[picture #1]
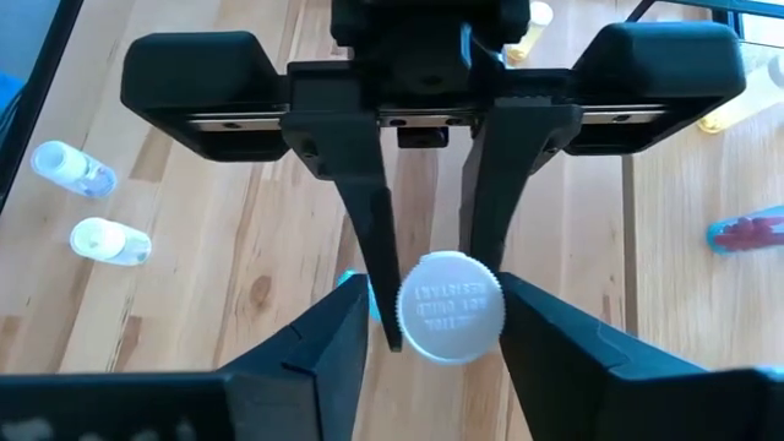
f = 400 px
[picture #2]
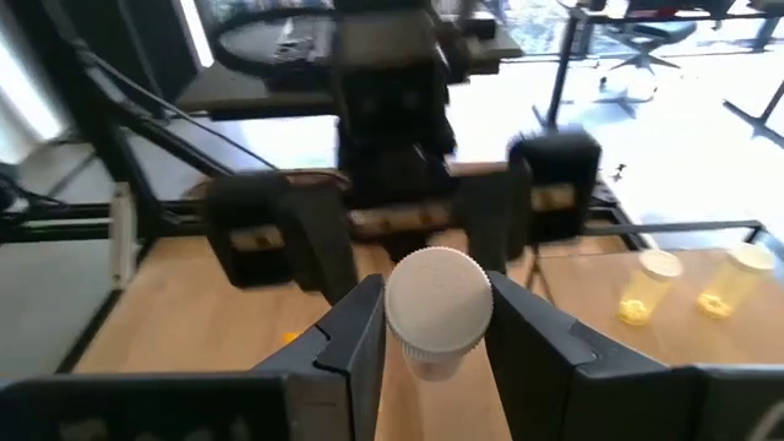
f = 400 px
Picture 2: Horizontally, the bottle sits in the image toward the right.
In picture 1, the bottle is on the left.
